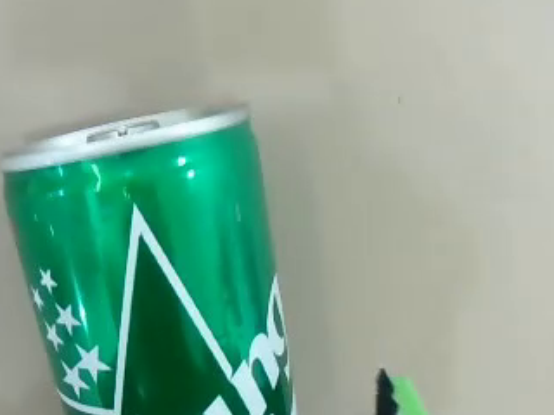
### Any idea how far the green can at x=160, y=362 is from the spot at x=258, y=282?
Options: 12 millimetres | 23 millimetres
23 millimetres

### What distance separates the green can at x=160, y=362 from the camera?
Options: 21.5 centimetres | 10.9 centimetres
10.9 centimetres

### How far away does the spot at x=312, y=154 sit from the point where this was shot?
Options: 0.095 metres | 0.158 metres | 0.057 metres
0.158 metres

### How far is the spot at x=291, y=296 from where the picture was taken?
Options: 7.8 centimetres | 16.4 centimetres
16.4 centimetres

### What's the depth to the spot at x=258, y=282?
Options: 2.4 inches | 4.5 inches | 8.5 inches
4.5 inches

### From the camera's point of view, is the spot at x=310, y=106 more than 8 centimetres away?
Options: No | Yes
Yes

